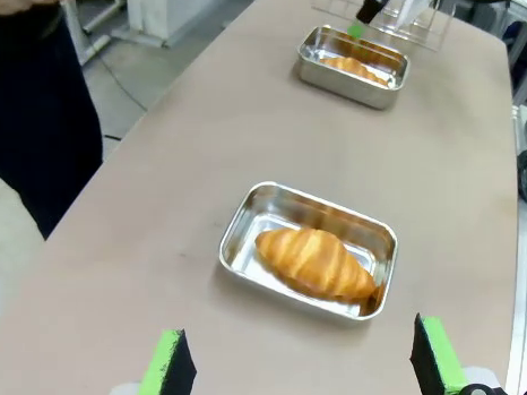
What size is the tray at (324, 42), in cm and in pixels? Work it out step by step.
Actual span ≈ 19.4 cm
Opposite edges: (300, 47), (402, 85)
Apparent span = √((402 - 300)² + (85 - 47)²) = 109 px
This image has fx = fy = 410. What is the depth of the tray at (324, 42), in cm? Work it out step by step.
Distance = focal length × actual span / apparent span = 410 × 19.4 / 109 = 73.0 cm
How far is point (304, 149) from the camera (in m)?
0.595
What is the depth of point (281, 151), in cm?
58.7
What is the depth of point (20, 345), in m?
0.376
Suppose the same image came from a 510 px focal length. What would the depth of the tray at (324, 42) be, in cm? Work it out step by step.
Distance = focal length × actual span / apparent span = 510 × 19.4 / 109 = 90.8 cm
